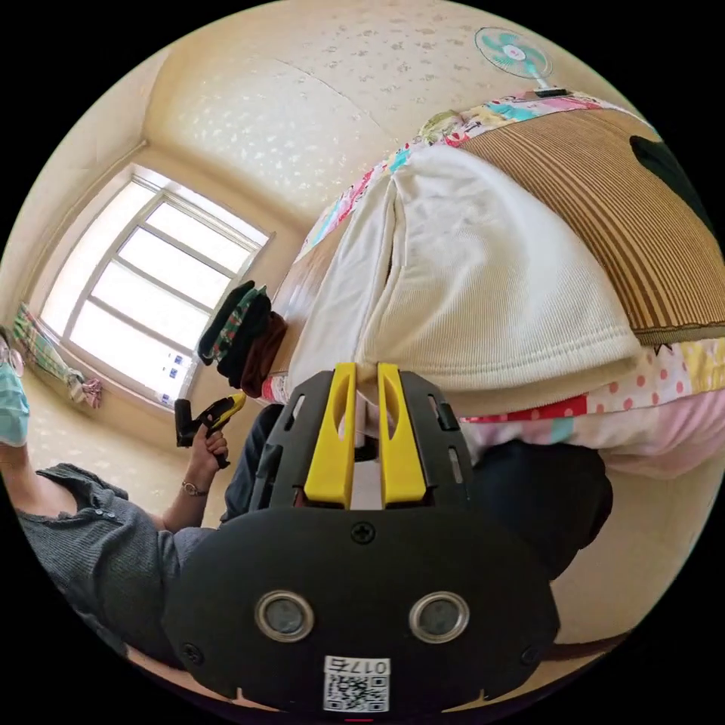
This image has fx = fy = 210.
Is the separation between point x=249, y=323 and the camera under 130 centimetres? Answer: yep
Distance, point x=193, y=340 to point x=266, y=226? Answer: ~136 centimetres
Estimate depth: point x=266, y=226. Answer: ~178 centimetres
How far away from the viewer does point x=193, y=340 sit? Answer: ~157 centimetres
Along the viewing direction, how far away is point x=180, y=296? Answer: ~146 centimetres
